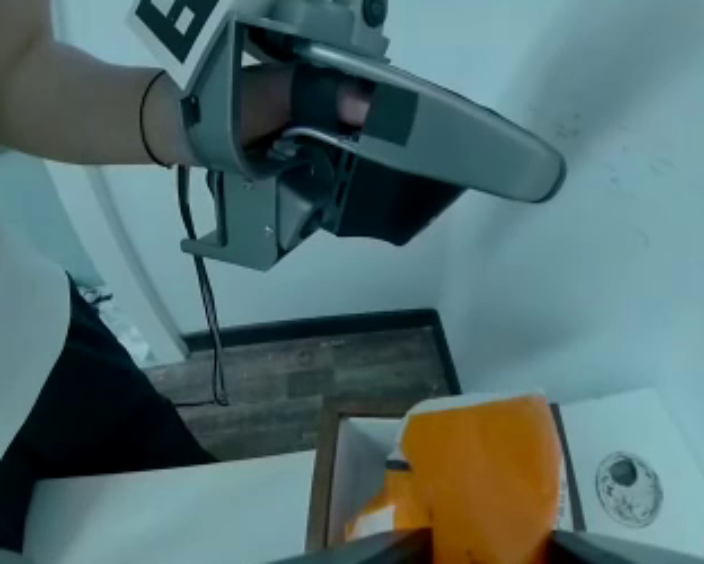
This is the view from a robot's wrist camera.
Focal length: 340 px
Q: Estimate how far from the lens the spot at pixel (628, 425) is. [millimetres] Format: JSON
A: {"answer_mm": 216}
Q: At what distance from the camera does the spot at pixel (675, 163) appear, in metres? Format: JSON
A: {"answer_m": 0.223}
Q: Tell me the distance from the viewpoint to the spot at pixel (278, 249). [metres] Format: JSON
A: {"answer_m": 0.188}
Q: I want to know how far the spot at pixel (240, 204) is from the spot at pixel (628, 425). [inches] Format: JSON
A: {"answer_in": 13.3}
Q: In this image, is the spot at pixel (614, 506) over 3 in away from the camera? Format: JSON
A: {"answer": true}
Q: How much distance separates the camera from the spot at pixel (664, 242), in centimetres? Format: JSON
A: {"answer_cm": 23.7}
